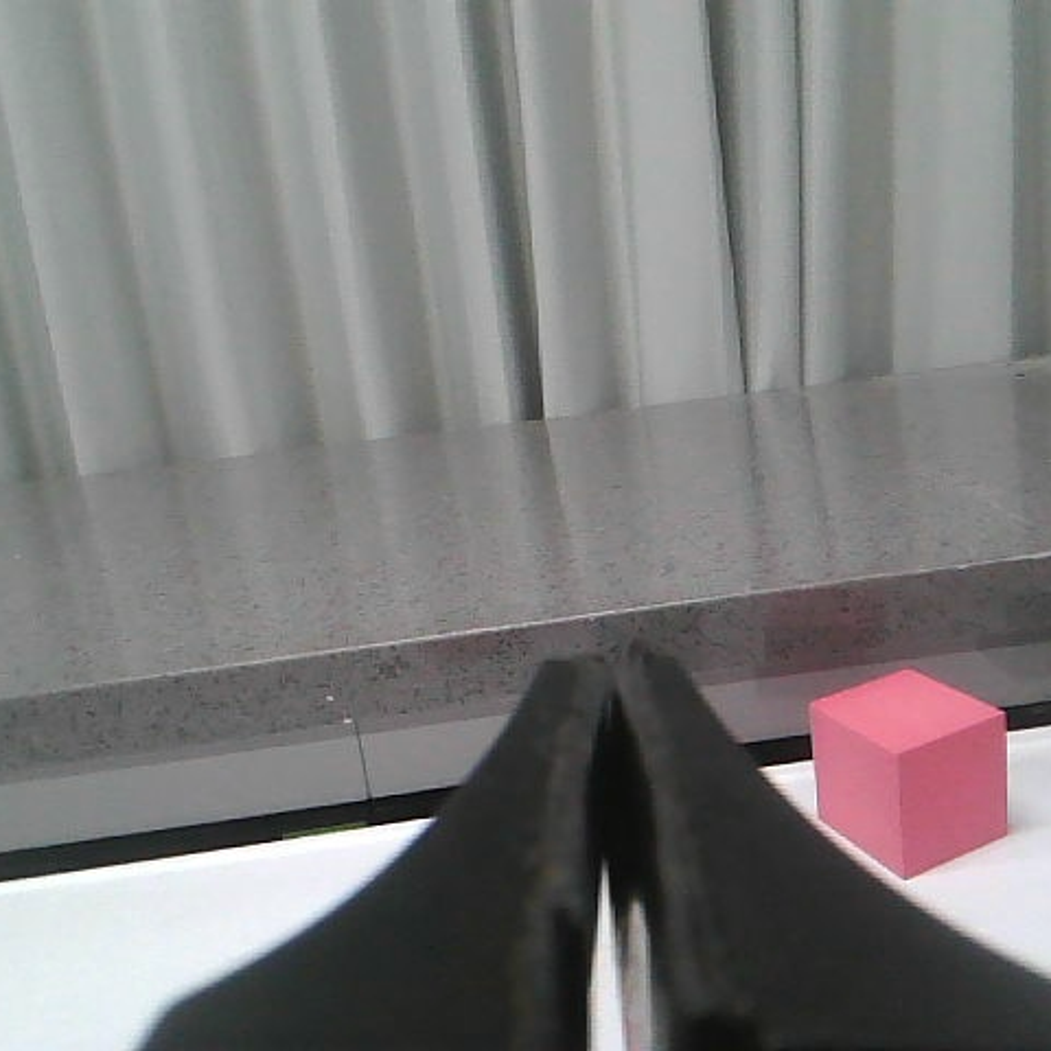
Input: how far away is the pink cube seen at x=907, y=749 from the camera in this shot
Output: 0.453 m
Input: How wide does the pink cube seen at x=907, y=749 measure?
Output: 0.083 m
